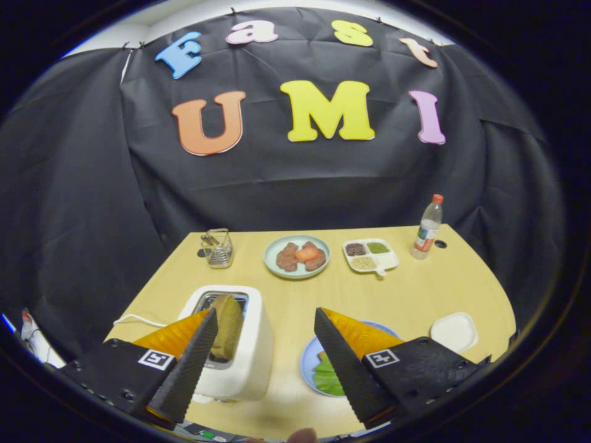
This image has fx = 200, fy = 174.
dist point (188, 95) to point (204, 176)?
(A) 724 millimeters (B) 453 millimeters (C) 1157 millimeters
(B)
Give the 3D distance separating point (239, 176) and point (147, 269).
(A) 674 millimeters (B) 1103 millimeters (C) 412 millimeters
(A)
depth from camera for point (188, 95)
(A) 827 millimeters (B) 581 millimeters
(B)
